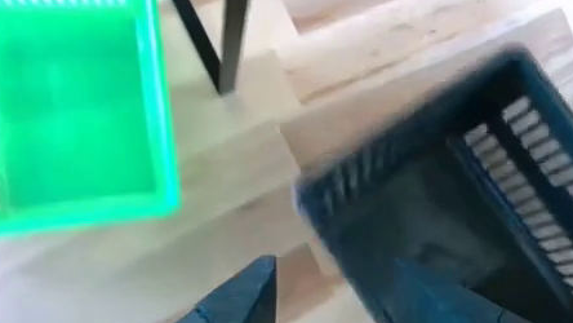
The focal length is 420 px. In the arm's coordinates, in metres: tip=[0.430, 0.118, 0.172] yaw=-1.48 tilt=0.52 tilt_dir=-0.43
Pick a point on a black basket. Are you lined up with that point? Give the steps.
Black basket: at (483, 193)
Going straight down, the gripper lands at: (246, 258)
Gap right in the picture ≈ 0.184 m
Gap up in the picture ≈ 0.049 m
Picture right, in the arm's axes = (cos(yaw), sin(yaw)) = (cos(-1.48), sin(-1.48)) = (0.091, -0.996)
Picture up, in the arm's axes = (-sin(yaw), cos(yaw)) = (0.996, 0.091)
Move = gap right × picture right + gap up × picture up = 0.184 × (0.091, -0.996) + 0.049 × (0.996, 0.091) = (0.066, -0.179) m
Goal = tip + move = (0.430, 0.118) + (0.066, -0.179) = (0.496, -0.061) m
Length of the move = √(0.066² + (-0.179)²) = 0.191 m
Lined up (within 0.02 m)? 0.191 ≥ 0.02, so no
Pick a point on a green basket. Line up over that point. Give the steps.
Green basket: at (47, 140)
Going straight down, the gripper lands at: (246, 258)
Gap right in the picture ≈ -0.124 m
Gap up in the picture ≈ 0.074 m
Picture right, in the arm's axes = (cos(yaw), sin(yaw)) = (cos(-1.48), sin(-1.48)) = (0.091, -0.996)
Picture up, in the arm's axes = (-sin(yaw), cos(yaw)) = (0.996, 0.091)
Move = gap right × picture right + gap up × picture up = -0.124 × (0.091, -0.996) + 0.074 × (0.996, 0.091) = (0.062, 0.130) m
Goal = tip + move = (0.430, 0.118) + (0.062, 0.130) = (0.492, 0.248) m
Length of the move = √(0.062² + 0.130²) = 0.144 m
Lined up already (within 0.02 m)? 0.144 ≥ 0.02, so no
